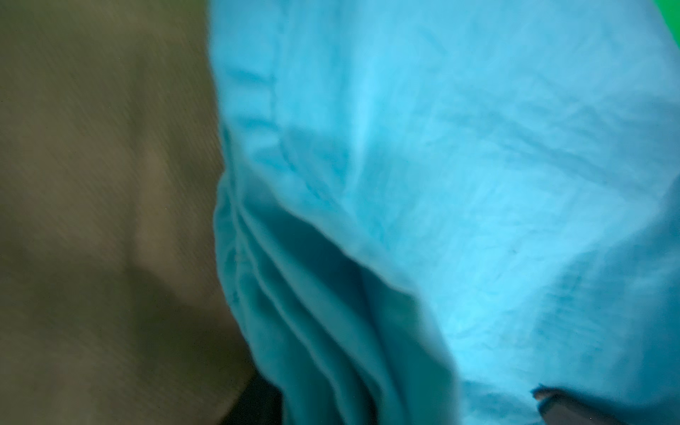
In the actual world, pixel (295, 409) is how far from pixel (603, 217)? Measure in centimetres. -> roughly 12.7 cm
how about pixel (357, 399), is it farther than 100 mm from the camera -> no
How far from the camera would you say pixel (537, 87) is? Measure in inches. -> roughly 3.1 in
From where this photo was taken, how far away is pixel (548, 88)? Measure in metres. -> roughly 0.080 m
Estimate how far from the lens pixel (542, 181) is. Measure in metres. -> roughly 0.088 m
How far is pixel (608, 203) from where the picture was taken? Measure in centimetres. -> roughly 9.1 cm
